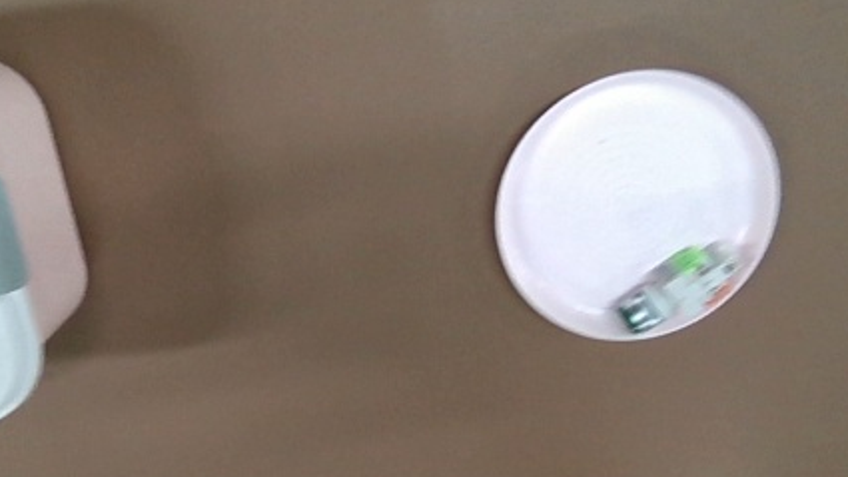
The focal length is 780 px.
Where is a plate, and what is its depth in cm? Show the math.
Pixel: (651, 164)
Opposite edges: (497, 205), (777, 205)
Size in the image = 777 - 497 = 280 px
Physical size ≈ 18.8 cm
Depth = focal length · physical size / size in the image = 780 · 18.8 / 280 = 52.4 cm
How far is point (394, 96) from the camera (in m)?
0.528
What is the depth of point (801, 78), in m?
0.499
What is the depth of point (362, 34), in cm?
51.5
